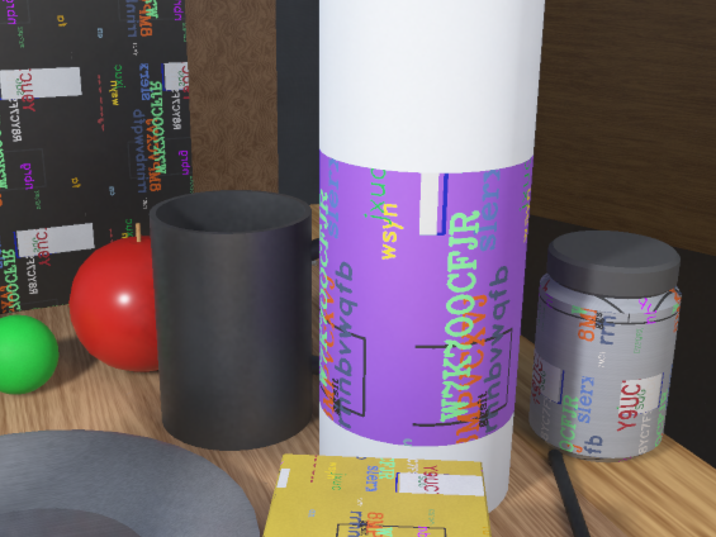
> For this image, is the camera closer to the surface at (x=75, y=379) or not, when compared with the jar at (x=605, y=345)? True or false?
false
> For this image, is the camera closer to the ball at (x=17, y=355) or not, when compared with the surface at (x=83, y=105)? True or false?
true
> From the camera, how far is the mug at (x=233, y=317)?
17.6 in
